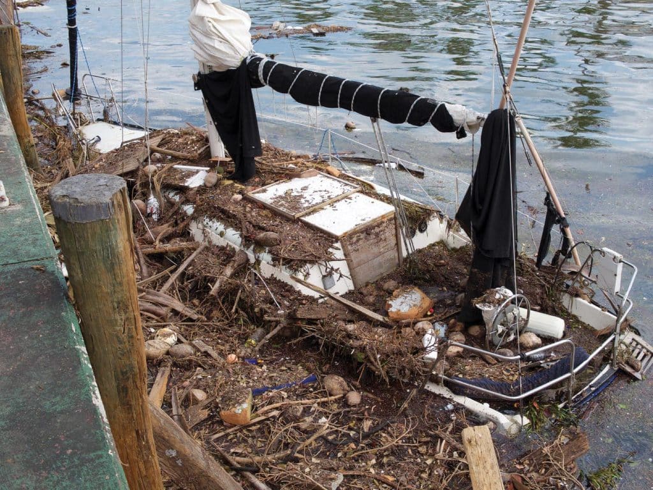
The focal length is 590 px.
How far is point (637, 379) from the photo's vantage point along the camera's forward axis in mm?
6938

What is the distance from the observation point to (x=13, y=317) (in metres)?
2.93

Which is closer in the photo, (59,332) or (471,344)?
(59,332)

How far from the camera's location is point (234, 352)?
6.57 meters

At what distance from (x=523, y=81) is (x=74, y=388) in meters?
20.7

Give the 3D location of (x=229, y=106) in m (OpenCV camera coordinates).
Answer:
(-1.45, -2.08, 8.79)

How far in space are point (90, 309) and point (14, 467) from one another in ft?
2.43

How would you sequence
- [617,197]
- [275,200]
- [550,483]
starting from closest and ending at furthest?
1. [550,483]
2. [275,200]
3. [617,197]

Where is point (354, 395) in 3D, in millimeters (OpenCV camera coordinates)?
(290, 1536, 5992)

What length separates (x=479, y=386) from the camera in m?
5.95

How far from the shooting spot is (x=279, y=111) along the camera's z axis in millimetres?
17812

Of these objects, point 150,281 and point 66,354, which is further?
point 150,281

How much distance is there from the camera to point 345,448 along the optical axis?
5.42 m

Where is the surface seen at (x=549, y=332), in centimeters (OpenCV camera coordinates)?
(257, 100, 675)

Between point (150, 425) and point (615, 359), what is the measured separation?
5342 millimetres

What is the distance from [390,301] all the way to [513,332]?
1484mm

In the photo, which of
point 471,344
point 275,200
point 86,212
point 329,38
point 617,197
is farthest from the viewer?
point 329,38

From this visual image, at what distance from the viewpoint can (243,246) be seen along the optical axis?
302 inches

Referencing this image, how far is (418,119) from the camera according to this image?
22.0 ft

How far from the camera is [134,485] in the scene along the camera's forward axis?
3.24 meters

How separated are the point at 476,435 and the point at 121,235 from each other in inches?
148

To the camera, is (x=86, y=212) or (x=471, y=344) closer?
(x=86, y=212)

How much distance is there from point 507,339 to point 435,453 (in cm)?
172
